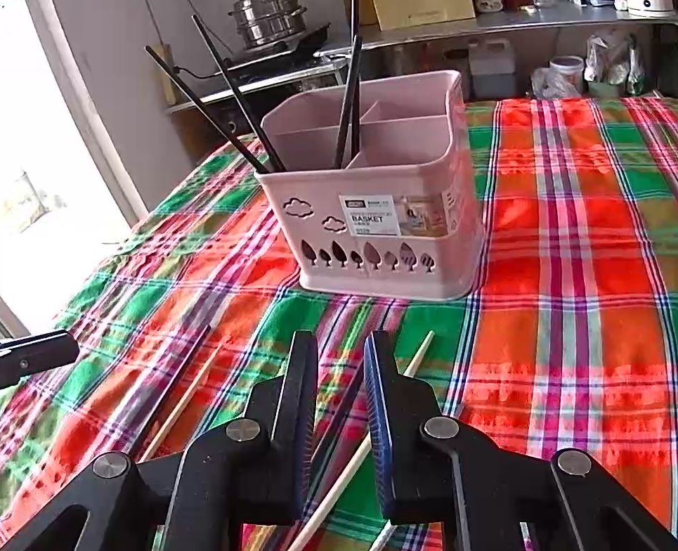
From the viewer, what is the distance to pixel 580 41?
3.946ft

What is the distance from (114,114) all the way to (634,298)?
1516mm

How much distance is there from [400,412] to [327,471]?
0.554ft

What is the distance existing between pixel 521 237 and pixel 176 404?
0.992ft

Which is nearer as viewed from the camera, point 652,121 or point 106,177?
point 652,121

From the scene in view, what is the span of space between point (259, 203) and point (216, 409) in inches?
11.58

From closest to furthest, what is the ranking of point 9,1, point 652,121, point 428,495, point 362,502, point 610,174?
point 428,495
point 362,502
point 610,174
point 652,121
point 9,1

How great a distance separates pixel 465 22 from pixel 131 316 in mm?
1212

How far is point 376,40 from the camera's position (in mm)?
1122

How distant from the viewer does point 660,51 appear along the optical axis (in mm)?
1027

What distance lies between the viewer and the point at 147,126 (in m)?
1.389

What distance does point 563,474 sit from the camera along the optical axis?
0.065 m

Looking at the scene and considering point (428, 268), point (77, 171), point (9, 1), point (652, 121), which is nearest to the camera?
point (428, 268)

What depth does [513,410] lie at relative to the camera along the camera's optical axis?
225 millimetres

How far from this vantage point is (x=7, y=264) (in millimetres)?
2708

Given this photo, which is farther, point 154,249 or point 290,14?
point 290,14

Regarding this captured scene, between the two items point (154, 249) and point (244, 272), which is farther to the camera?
point (154, 249)

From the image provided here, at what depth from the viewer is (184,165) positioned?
61.98 inches

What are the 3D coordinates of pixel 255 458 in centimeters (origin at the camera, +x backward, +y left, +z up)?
(-7.5, 1.5, -3.4)

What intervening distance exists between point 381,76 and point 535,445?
4.684 ft

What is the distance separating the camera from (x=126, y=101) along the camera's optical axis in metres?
1.293

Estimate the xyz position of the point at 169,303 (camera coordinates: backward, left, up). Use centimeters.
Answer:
(-40.6, 16.7, -3.0)

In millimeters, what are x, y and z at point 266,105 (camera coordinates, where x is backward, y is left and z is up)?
(-1497, 269, 626)
